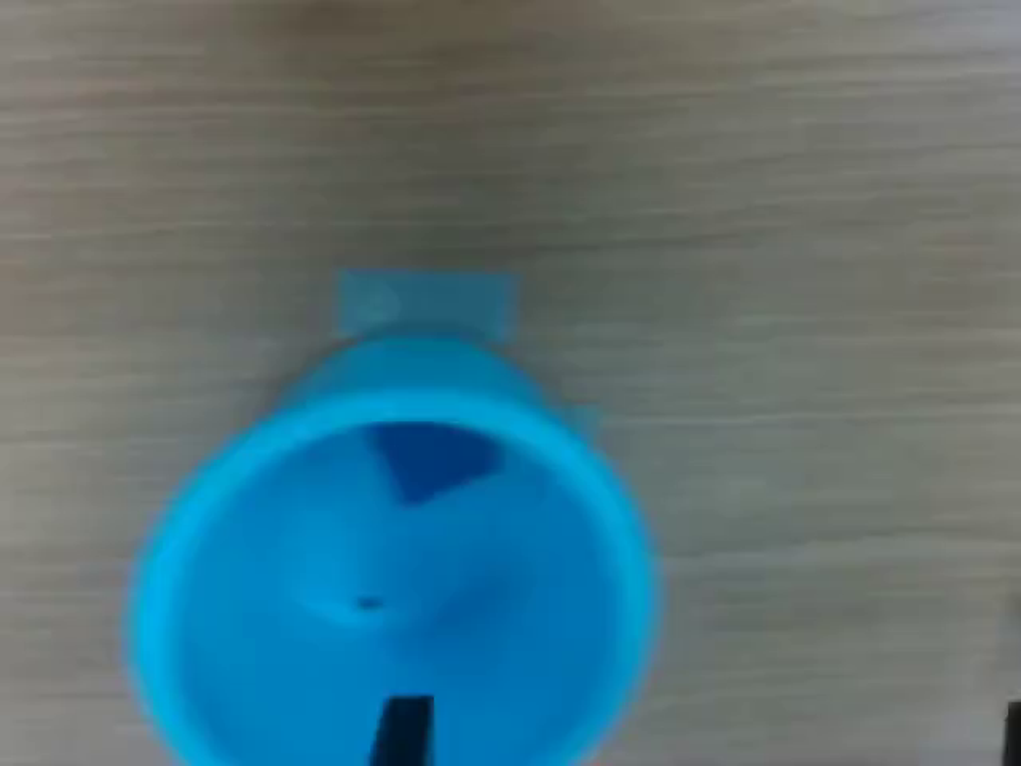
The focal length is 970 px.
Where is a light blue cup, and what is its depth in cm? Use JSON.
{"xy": [412, 533], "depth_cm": 26.2}
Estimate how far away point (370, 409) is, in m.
0.173
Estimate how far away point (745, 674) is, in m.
0.289
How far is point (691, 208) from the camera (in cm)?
24.4
